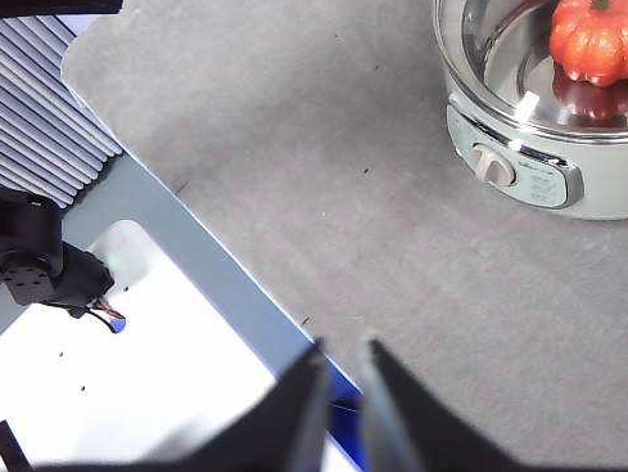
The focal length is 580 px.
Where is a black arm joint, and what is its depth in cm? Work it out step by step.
Location: (14, 256)
Opposite edges: (12, 295), (31, 194)
Apparent size = √((31 − 12)² + (295 − 194)²) = 103 px
Actual size ≈ 8.8 cm
Depth = focal length × actual size ÷ apparent size = 580 × 8.8 ÷ 103 = 49.6 cm
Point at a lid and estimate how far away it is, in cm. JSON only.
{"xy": [489, 10], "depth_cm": 48.9}
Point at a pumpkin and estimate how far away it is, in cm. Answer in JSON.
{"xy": [605, 37], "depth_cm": 42.2}
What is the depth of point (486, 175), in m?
0.435
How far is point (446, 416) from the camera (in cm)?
9.4
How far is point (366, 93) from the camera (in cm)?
60.6
